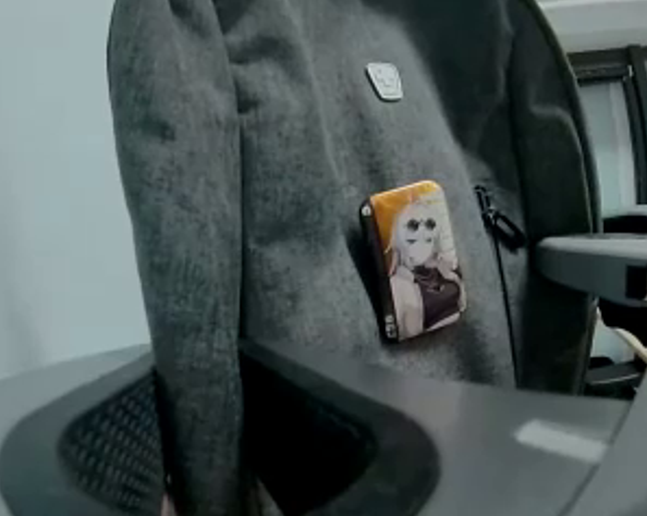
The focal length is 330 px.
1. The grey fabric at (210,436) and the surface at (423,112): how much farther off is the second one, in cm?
8.6
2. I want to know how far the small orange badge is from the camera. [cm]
16.2
